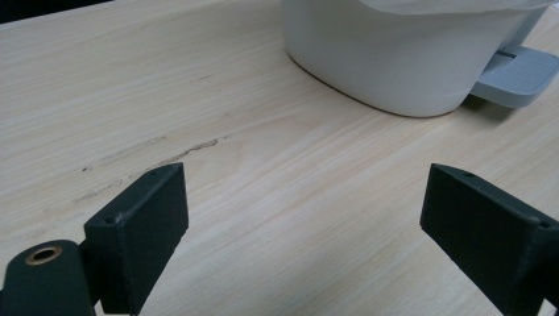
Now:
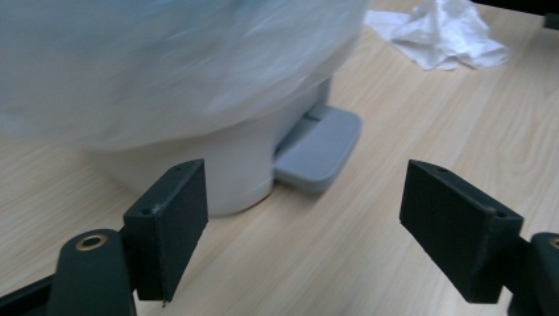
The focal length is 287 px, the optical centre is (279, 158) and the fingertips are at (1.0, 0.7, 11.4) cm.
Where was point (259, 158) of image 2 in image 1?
[469, 64]
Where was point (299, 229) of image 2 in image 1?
[483, 140]
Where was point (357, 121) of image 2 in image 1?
[558, 61]
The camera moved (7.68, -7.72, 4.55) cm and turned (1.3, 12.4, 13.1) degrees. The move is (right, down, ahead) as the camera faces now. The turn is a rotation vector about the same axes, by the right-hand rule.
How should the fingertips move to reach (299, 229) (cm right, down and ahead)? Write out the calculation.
Match in image 1: (483, 140)
Lens distortion: small
Corrected for the turn = (483, 140) rotated by (-1.3, -12.4, -13.1) degrees = (394, 114)
Disparity in y = 114 - 229 = -115 px
Pixels from centre = 114 - 158 = -44 px
Depth = (focal length · move down - pixels from centre · move ahead) / disparity = (287 · (-7.72) - (-44) · 4.55) / (-115) = (-2215.64 - (-200.2)) / (-115) = -2015.44 / (-115) = 17.5 cm
Right of the camera = (x - centre x) · depth / focal length = (299 - 279) · 17.5 / 287 = 1.2 cm
Down from the camera = (y - centre y) · depth / focal length = (229 - 158) · 17.5 / 287 = 4.3 cm
Offset = (right, down, depth) - fingertips = (1.2, 4.3, 17.5) - (1.0, 0.7, 11.4) = (0.2, 3.6, 6.1) cm
Between the fingers? no
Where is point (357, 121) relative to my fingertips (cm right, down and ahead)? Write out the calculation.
Match in image 1: (558, 61)
Lens distortion: small
Corrected for the turn = (558, 61) rotated by (-1.3, -12.4, -13.1) degrees = (433, 37)
Disparity in y = 37 - 121 = -84 px
Pixels from centre = 37 - 158 = -121 px
Depth = (focal length · move down - pixels from centre · move ahead) / disparity = (287 · (-7.72) - (-121) · 4.55) / (-84) = (-2215.64 - (-550.55)) / (-84) = -1665.09 / (-84) = 19.8 cm
Right of the camera = (x - centre x) · depth / focal length = (357 - 279) · 19.8 / 287 = 5.4 cm
Down from the camera = (y - centre y) · depth / focal length = (121 - 158) · 19.8 / 287 = -2.6 cm
Offset = (right, down, depth) - fingertips = (5.4, -2.6, 19.8) - (1.0, 0.7, 11.4) = (4.4, -3.3, 8.4) cm
Between the fingers? no
